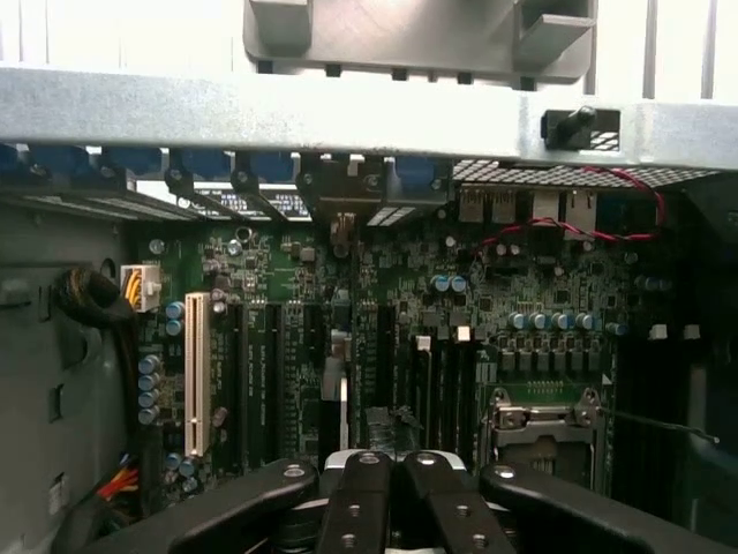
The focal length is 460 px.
Depth of the spot at pixel (325,40) minus depth of the spot at pixel (332,484) in mm? Answer in a sentence.
=> With the spot at pixel (332,484) set to zero depth, the spot at pixel (325,40) sits at 160mm.
Depth to the spot at pixel (659,36), please. Use mm. Answer in a sentence.
=> From the lens, the spot at pixel (659,36) is about 285mm away.
How far is the spot at pixel (437,434) from where the picture was taken in mm? Answer in a sentence.
=> The camera is separated from the spot at pixel (437,434) by 258mm.
distance camera the spot at pixel (240,225)
Use mm. Answer in a sentence.
=> The distance between the lens and the spot at pixel (240,225) is 249mm.
Report the point-to-point distance between the spot at pixel (240,225) and the spot at pixel (602,287). Use mm. Answer in a sentence.
=> The vector from the spot at pixel (240,225) to the spot at pixel (602,287) has a length of 211mm.
Please give distance of the spot at pixel (471,382) from the spot at pixel (332,484). Use mm. Answer in a sentence.
=> The spot at pixel (471,382) and the spot at pixel (332,484) are 169mm apart.
